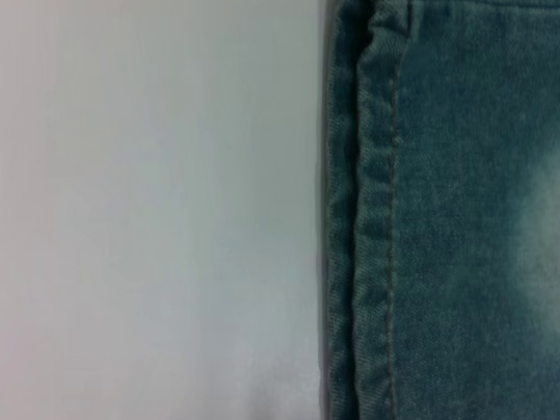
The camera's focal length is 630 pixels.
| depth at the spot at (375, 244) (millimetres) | 193 |
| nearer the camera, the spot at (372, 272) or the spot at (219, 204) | spot at (219, 204) |
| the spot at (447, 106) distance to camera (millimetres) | 214 |
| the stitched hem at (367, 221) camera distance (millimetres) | 191 |
